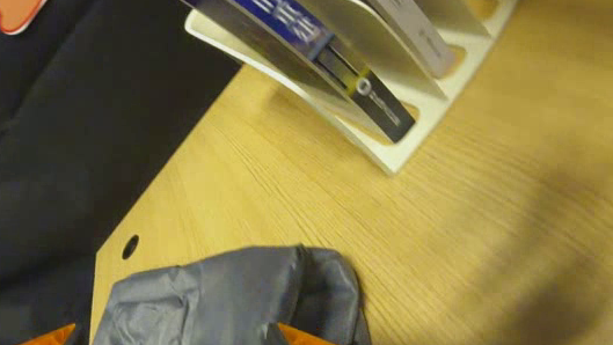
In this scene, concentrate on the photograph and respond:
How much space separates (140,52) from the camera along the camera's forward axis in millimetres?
593

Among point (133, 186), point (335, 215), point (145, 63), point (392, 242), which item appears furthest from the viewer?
point (133, 186)

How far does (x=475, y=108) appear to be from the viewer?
298 mm

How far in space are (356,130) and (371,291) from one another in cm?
16.1

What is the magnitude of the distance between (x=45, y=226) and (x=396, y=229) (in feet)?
2.41

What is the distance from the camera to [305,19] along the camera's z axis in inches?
10.03

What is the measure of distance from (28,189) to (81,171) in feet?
0.42

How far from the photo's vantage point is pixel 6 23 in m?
0.43

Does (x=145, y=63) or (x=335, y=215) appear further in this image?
(x=145, y=63)

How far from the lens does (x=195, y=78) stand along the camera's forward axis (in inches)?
26.41

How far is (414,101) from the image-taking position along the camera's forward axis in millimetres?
344

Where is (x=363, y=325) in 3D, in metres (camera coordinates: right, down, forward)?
(0.047, 0.116, 0.236)

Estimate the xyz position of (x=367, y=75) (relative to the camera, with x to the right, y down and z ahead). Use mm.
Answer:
(55, -87, 293)

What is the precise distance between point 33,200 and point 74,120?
229 millimetres

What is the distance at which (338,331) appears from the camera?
224 mm

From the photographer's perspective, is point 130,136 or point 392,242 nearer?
point 392,242

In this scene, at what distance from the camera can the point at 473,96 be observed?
12.02 inches
